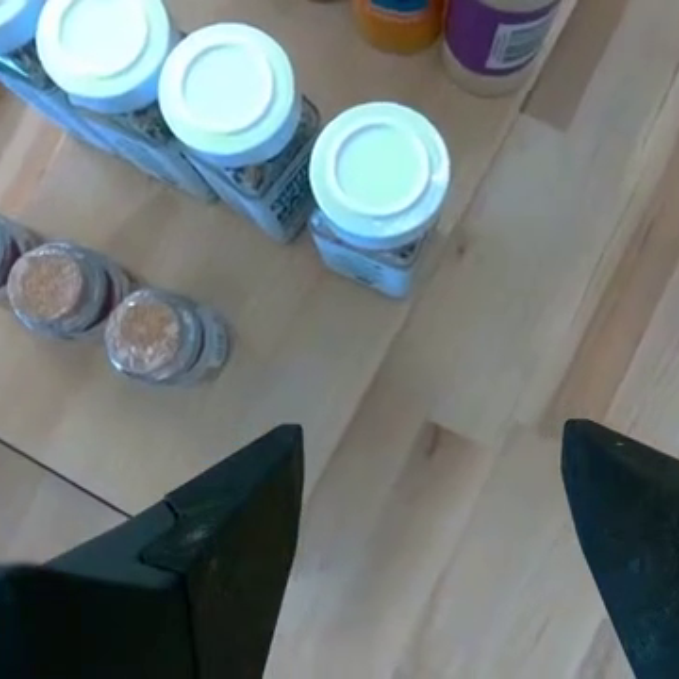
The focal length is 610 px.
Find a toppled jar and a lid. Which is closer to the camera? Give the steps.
Toppled jar: at (168, 332), depth ≈ 24.1 cm
Lid: at (378, 163), depth ≈ 19.3 cm
Comparison: 19.3 < 24.1
Answer: lid
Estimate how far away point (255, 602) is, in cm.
7.9
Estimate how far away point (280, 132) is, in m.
0.20
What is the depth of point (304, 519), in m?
0.34
